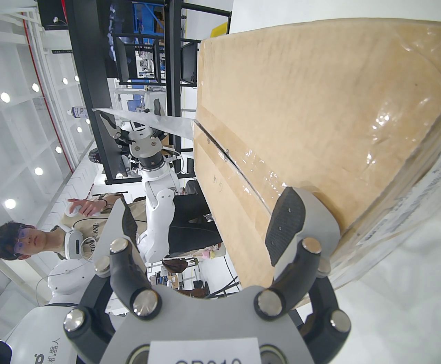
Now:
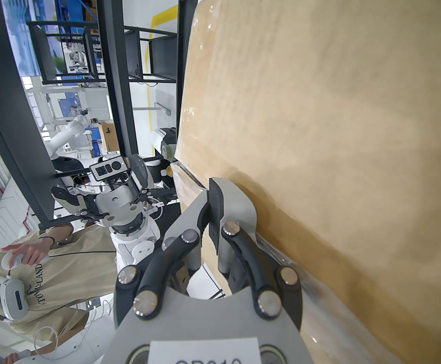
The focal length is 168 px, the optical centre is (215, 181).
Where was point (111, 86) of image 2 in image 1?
[168, 87]
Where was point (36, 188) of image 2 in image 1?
[109, 152]
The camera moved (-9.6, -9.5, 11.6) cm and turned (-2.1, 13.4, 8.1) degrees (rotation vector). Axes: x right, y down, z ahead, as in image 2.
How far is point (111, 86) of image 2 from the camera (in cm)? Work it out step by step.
In image 1: (168, 87)
Lens distortion: too large to triangulate
Estimated depth ≈ 62.2 cm
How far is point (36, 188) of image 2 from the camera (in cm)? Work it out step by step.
In image 1: (109, 152)
Lens distortion: too large to triangulate
Estimated depth ≈ 48.8 cm
